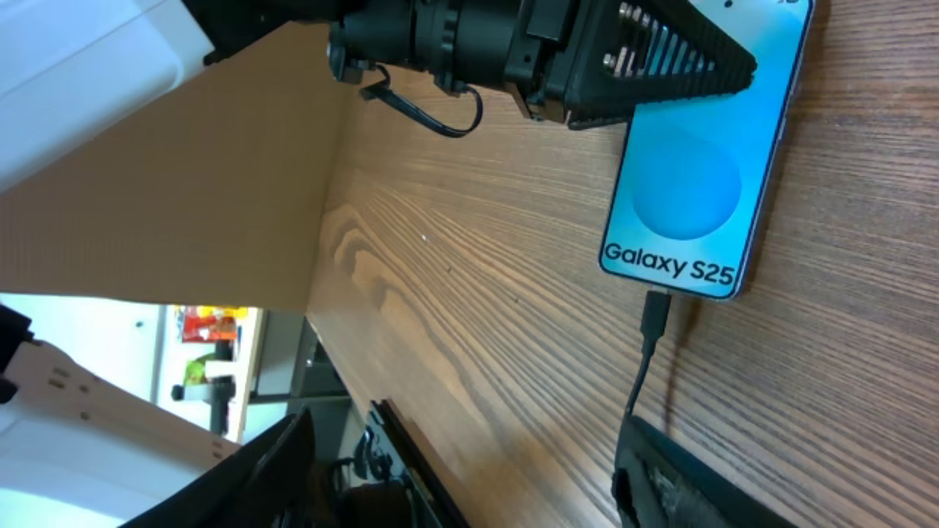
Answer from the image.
In the gripper's own frame, what is the left/right and up/down move toward the phone? Measure in cm. Format: JSON Use signs: + is left and up.
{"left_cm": -11.3, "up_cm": 2.5}

how far ahead of the gripper tips is the phone along its axis
Measure in cm. Format: JSON
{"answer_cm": 16.0}

